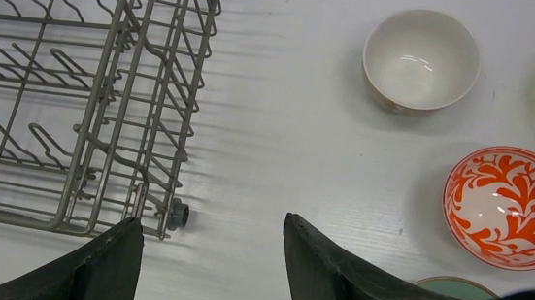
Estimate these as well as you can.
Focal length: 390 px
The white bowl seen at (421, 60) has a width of 0.111 meters.
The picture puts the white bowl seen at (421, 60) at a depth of 0.427 meters.
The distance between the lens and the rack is 0.488 meters.
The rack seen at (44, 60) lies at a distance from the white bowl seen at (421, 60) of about 0.457 meters.
